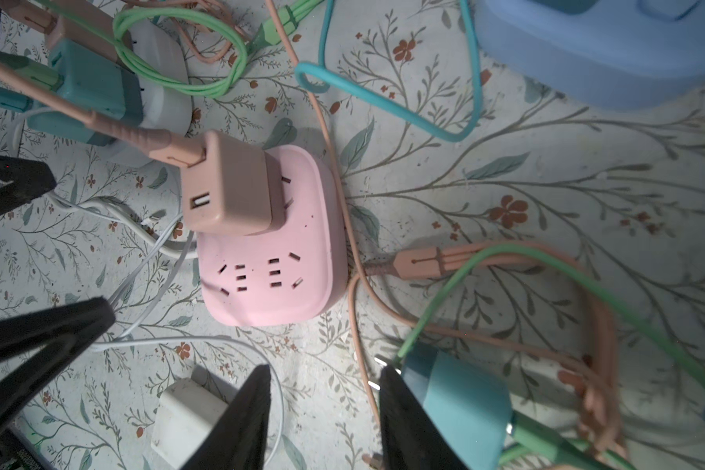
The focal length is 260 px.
hand-frame displacement to the teal plug at pixel (459, 398)	0.060 meters right, 0.027 meters down and 0.010 meters forward
